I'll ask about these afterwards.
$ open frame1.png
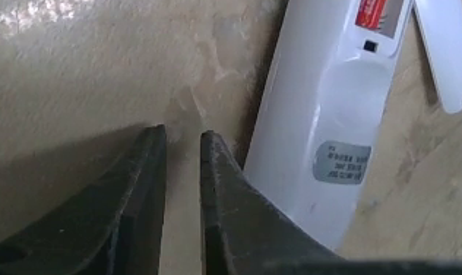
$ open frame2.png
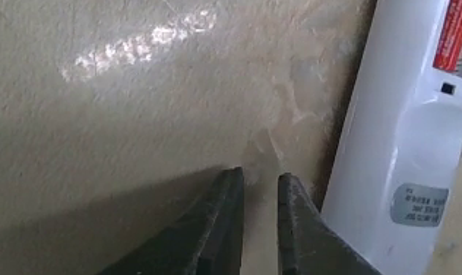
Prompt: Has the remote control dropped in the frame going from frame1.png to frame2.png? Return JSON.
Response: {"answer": "yes"}

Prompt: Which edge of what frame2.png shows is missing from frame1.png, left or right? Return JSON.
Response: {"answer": "left"}

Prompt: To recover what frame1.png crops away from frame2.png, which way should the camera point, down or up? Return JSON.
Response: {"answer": "up"}

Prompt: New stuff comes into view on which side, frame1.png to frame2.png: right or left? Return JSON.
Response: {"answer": "left"}

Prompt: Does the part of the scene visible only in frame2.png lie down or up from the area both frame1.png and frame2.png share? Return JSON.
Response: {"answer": "up"}

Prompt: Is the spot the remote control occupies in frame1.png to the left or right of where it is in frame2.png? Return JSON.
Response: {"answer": "left"}

